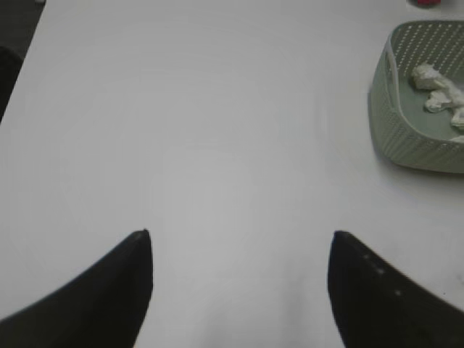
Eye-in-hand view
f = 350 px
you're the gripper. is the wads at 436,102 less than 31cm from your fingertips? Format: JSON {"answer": false}
